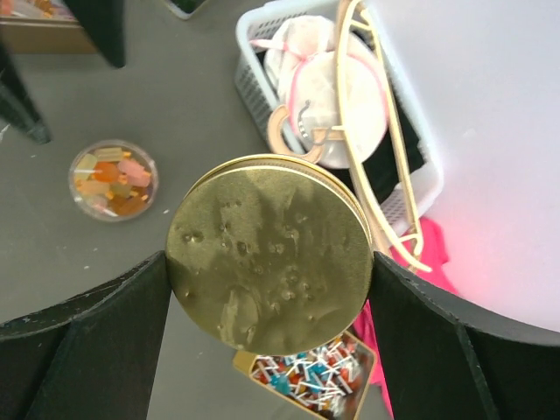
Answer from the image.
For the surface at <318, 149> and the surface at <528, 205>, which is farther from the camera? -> The surface at <528, 205>.
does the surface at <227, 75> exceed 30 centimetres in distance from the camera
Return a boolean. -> True
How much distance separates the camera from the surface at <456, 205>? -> 59.2 centimetres.
